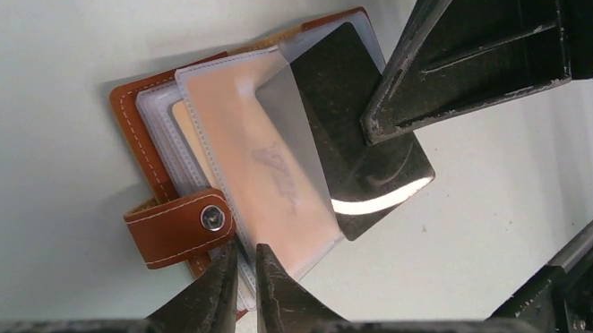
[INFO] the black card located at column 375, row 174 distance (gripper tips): 8 centimeters
